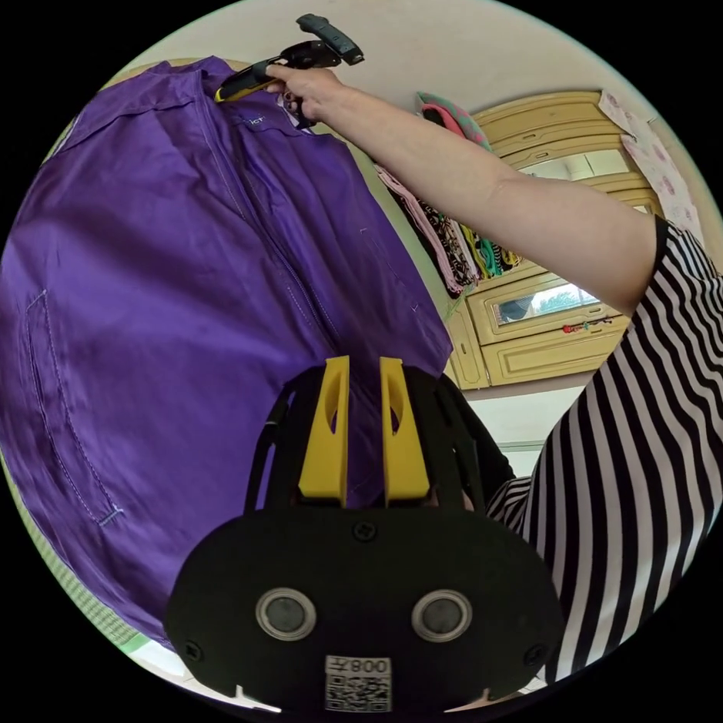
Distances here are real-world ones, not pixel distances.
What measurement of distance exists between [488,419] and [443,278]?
1.51 metres

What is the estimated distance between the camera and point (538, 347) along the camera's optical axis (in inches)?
48.50

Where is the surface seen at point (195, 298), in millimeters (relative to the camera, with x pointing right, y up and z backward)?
(-121, 47, -128)

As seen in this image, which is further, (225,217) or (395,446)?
(225,217)

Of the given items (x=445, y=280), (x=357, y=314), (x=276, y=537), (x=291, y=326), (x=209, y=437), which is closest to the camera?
(x=276, y=537)

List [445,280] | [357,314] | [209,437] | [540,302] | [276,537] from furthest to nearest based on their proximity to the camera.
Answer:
[540,302], [445,280], [357,314], [209,437], [276,537]

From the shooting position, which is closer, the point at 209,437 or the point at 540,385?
the point at 209,437

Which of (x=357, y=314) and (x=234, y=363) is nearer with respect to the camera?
(x=234, y=363)

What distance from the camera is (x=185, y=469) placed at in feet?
0.36

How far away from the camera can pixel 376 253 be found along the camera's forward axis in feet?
1.17

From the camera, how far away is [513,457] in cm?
160.0

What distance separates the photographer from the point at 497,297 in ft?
4.25

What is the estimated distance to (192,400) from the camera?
0.12m

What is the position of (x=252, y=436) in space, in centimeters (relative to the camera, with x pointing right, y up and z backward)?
(-8.4, -5.7, -14.8)

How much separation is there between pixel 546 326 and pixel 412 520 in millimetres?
1669

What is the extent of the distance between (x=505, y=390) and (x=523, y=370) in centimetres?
21.9

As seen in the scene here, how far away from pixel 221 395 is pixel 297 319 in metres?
0.09

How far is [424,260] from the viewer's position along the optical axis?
1.798 ft

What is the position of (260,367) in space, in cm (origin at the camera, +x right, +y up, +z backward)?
(-8.0, -0.4, -16.2)

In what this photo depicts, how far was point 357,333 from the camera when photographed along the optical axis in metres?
0.25

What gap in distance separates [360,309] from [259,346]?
165mm

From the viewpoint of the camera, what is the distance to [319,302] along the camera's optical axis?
0.22m

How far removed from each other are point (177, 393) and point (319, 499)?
129 mm
